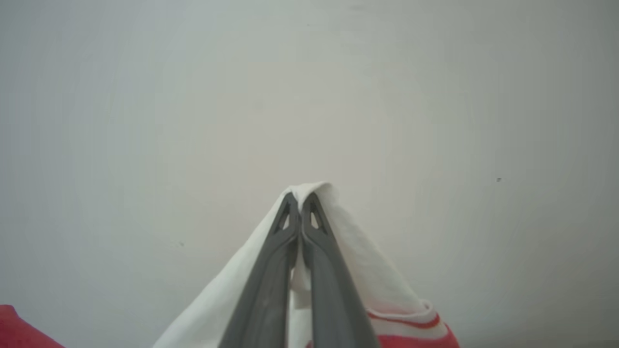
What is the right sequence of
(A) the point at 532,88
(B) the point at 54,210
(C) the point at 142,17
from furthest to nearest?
(B) the point at 54,210 → (C) the point at 142,17 → (A) the point at 532,88

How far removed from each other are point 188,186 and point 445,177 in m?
0.465

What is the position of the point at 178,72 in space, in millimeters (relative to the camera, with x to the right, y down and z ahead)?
(-237, -215, 420)

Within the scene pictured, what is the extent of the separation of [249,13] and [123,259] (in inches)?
22.88

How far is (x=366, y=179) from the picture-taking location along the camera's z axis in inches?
15.67

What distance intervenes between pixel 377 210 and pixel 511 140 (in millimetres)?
224

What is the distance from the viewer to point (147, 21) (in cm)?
41.0

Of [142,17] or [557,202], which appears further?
[142,17]

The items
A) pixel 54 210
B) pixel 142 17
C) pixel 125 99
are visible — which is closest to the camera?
pixel 142 17

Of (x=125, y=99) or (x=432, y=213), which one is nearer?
(x=432, y=213)

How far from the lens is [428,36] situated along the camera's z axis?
0.340m

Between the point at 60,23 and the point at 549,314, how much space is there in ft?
3.495

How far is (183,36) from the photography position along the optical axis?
404 millimetres

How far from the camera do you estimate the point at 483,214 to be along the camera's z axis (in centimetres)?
37.2

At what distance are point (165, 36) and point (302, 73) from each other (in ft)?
0.855

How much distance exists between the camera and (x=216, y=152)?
0.440 m

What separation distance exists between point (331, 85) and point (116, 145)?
454mm

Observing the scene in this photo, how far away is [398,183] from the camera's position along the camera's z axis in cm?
38.9

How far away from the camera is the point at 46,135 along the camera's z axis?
1.696ft

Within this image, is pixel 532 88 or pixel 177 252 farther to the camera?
pixel 177 252

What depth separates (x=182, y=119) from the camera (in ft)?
1.438

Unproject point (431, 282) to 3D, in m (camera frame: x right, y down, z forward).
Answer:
(0.209, 0.157, 0.408)

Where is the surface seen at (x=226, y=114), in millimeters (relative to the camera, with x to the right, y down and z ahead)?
(-150, -138, 420)
